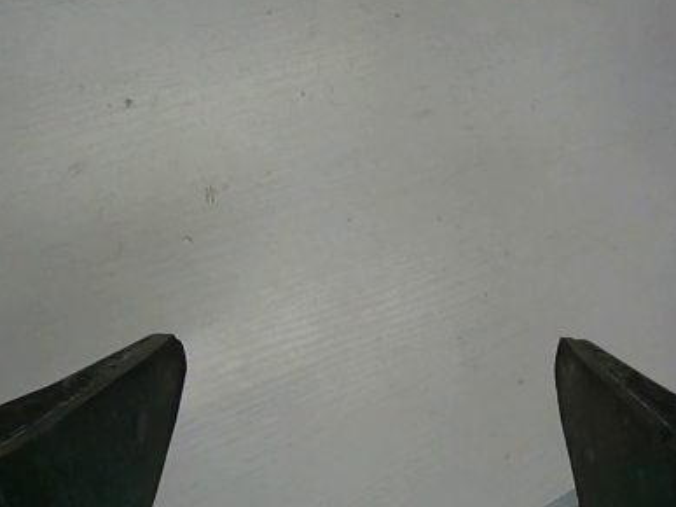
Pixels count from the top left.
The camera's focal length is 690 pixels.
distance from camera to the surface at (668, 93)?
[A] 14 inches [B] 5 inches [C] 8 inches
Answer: A
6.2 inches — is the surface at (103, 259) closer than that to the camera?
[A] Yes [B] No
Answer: B
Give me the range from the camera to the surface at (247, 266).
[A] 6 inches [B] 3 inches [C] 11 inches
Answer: C
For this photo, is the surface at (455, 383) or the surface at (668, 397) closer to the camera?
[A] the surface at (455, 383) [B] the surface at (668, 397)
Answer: B
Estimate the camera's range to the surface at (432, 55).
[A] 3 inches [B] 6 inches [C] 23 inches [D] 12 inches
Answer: D
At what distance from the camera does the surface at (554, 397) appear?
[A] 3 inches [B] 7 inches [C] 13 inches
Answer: C
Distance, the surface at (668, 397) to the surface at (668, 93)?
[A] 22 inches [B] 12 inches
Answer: B
